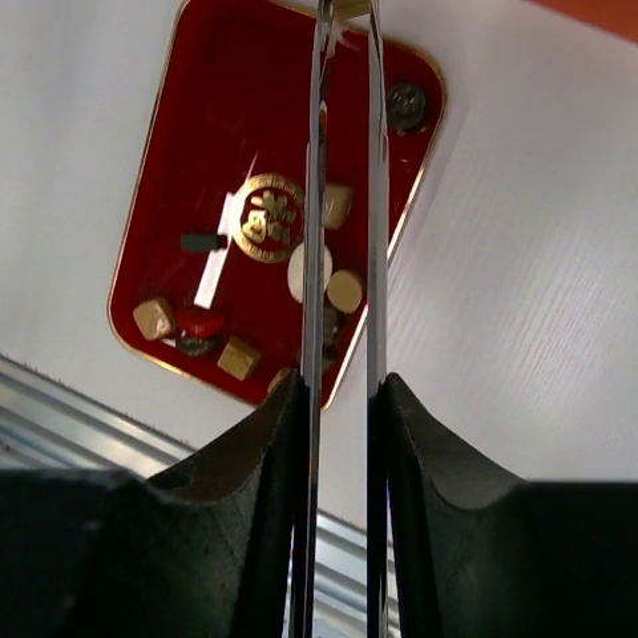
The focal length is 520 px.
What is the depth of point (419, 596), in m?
0.07
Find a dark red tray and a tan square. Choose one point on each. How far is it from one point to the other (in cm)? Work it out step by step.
Dark red tray: at (231, 122), depth ≈ 32.2 cm
Tan square: at (239, 358), depth ≈ 34.5 cm
Difference in the image plane ≈ 14.8 cm
Depth difference = 34.5 - 32.2 = 2.3 cm
Total distance = sqrt(difference in the image plane^2 + depth difference^2) = sqrt(14.8^2 + 2.3^2) = 15.0 cm
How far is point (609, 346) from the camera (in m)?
0.31
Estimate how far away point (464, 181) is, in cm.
30.7
